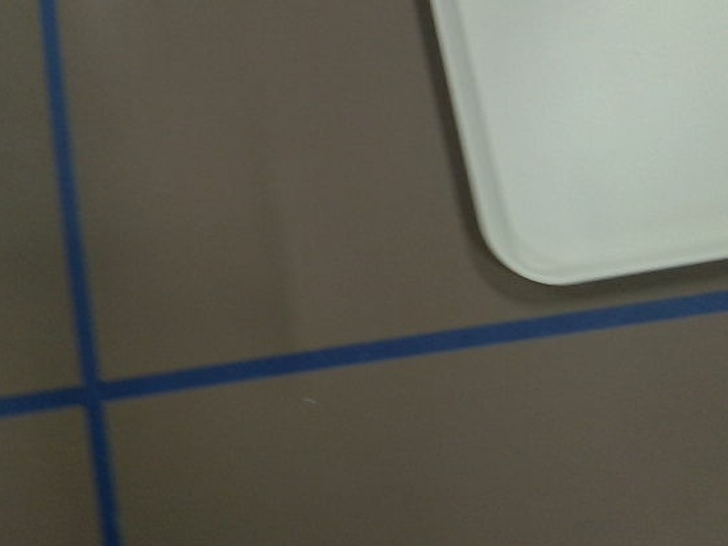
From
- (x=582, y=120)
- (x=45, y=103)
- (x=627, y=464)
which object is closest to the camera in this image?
(x=627, y=464)

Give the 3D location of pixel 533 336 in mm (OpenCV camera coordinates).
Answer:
(84, 32, 308)

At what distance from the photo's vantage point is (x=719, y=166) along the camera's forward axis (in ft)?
1.033

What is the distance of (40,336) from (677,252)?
33.2 cm

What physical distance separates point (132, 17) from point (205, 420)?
234 millimetres

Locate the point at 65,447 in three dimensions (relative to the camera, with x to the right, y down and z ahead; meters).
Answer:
(-0.156, 0.091, 0.314)

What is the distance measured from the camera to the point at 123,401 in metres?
0.316

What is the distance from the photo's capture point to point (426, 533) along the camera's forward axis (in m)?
0.297

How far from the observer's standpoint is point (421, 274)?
31.7cm

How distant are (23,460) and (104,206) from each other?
0.142 metres

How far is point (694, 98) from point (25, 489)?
0.402 m

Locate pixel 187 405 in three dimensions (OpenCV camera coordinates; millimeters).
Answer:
(-91, 69, 314)

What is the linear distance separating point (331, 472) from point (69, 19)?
29.9cm

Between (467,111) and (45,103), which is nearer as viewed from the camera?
(467,111)

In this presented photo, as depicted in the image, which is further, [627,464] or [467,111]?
[467,111]

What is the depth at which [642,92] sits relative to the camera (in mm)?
325

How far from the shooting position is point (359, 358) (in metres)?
0.312

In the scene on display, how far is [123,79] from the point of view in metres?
0.347

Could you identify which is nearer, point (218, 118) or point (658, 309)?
point (658, 309)

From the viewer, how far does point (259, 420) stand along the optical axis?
31.0 cm

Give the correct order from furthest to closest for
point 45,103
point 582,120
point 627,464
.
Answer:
point 45,103 > point 582,120 > point 627,464

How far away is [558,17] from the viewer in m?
0.335

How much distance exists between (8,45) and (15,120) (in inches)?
1.90
